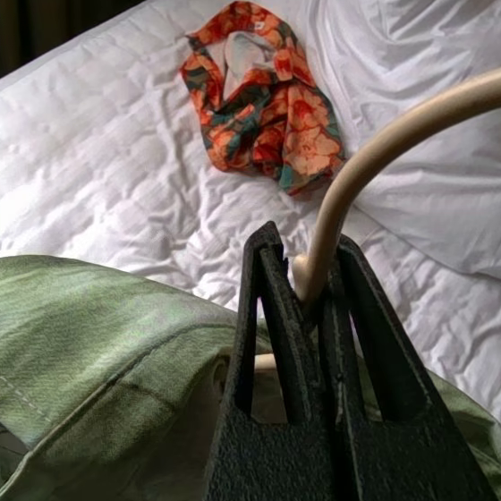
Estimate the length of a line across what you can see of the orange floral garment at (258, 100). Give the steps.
Actual size ≈ 22.2 cm
Endpoints: (200, 121), (313, 81)
Size in pixels = √((313 − 200)² + (121 − 81)²) = 120 px
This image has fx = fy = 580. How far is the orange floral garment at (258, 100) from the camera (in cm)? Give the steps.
Depth = focal length × actual size / size in pixels = 580 × 22.2 / 120 = 107.3 cm
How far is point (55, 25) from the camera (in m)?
1.78
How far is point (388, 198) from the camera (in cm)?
101.9
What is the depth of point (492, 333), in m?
0.99
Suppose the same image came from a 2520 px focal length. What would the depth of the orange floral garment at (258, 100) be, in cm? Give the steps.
Depth = focal length × actual size / size in pixels = 2520 × 22.2 / 120 = 466.2 cm
